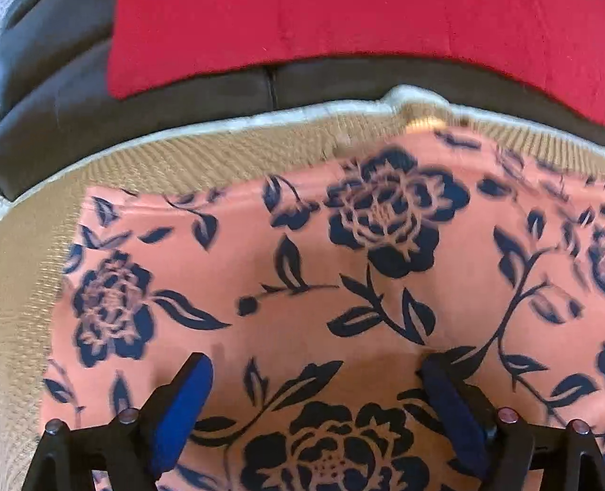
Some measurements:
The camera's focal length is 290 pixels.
> How far is the spot at (409,462) from where the picture was taken, in centimetres? Answer in JSON.
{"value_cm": 8}
> Given the spot at (405,239) and the spot at (206,367), return the one closer to the camera. Answer in JSON.
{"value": "spot at (206,367)"}
> depth check: the spot at (128,239) beyond the spot at (439,171)? Answer in JSON.
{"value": true}
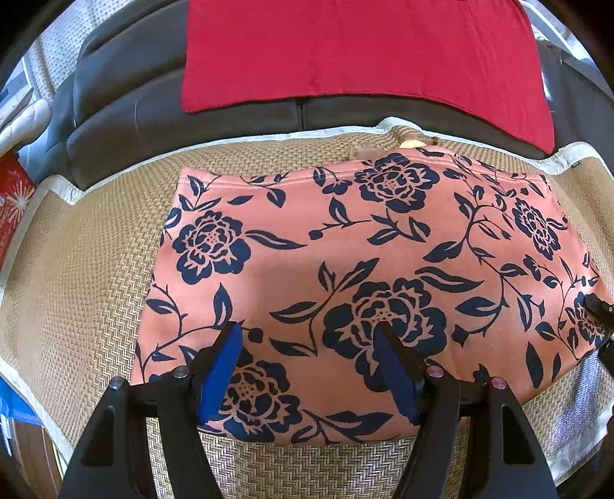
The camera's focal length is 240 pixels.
> How far is the spot at (216,273) from where the picture was taken, in centimetres? Answer in JSON.
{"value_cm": 16}
> Given the spot at (429,99) and the spot at (186,252), return the one closer to the camera. Answer in JSON.
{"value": "spot at (186,252)"}
> depth check: the spot at (264,230) beyond the spot at (252,381)? Answer in JSON.
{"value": true}
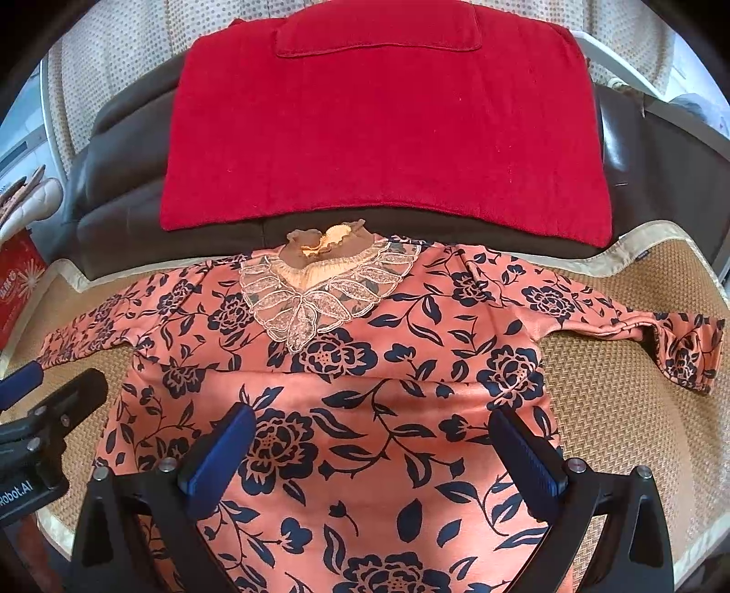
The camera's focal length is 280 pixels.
> How far is the spot at (388,204) from where the picture was taken, in centimetres? Answer in JSON.
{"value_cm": 40}
> Given the spot at (503,434) and the spot at (309,503), return the one closer to the camera. Answer in JSON.
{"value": "spot at (503,434)"}
> depth check: the spot at (598,368) beyond the spot at (294,282)? Answer in JSON.
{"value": false}
